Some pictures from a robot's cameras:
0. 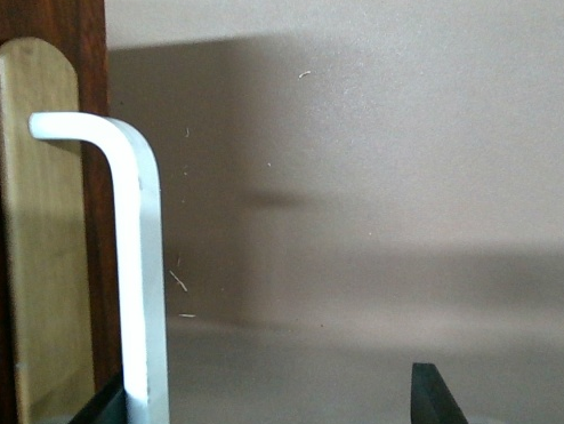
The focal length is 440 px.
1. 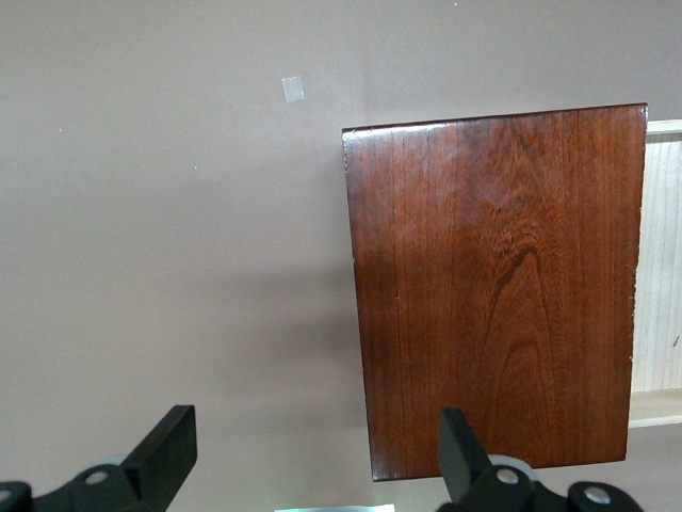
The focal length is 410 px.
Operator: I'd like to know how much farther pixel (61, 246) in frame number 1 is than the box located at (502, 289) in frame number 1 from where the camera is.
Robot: Just about 20.7 cm.
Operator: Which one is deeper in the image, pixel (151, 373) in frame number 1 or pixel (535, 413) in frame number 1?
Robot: It would be pixel (151, 373) in frame number 1.
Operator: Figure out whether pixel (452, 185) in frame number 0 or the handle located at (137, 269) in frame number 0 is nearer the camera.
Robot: Closer: the handle located at (137, 269) in frame number 0
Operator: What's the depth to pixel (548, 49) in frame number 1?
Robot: Pixel (548, 49) in frame number 1 sits about 52.7 cm away.
